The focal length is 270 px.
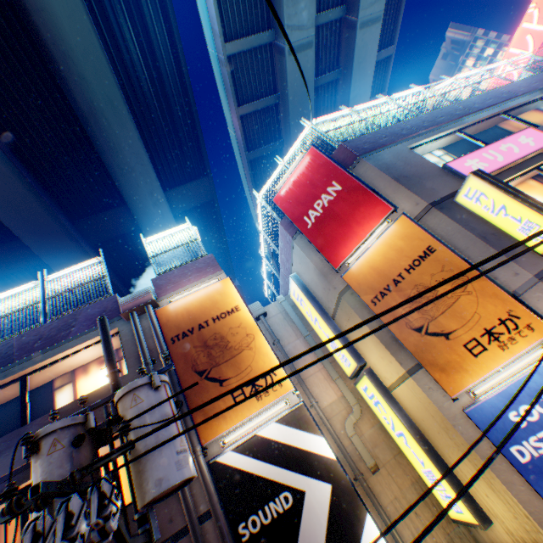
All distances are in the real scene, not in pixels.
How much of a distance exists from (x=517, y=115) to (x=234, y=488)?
1785 centimetres

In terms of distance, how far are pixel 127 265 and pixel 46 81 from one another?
568 inches

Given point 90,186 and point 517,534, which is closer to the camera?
point 517,534

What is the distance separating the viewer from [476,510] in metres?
7.10

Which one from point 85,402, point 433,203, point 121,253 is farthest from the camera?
point 121,253

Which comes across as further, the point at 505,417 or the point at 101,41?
the point at 101,41

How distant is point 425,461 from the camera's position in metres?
8.12

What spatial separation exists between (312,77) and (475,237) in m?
17.0

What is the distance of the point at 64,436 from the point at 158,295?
5.76 metres

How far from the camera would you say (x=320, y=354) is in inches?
452

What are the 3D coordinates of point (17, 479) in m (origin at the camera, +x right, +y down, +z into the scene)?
(-5.99, 4.91, 6.40)

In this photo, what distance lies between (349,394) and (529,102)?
48.4ft

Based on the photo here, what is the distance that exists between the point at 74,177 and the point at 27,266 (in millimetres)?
8165

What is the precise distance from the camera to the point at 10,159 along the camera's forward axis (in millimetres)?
14539

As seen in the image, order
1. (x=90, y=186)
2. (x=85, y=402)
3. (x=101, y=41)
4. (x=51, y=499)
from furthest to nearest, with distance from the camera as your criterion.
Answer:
(x=90, y=186) → (x=101, y=41) → (x=85, y=402) → (x=51, y=499)

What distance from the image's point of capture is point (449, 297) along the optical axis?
23.0 ft

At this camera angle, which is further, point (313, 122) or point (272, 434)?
point (313, 122)

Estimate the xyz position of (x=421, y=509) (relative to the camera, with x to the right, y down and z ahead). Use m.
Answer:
(4.70, 7.47, 8.52)

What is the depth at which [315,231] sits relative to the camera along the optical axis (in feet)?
32.5

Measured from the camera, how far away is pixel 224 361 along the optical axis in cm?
776

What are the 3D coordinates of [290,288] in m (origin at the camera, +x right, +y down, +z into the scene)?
(0.88, 0.80, 12.54)

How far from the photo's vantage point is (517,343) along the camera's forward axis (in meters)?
6.08

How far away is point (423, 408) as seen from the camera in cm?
758
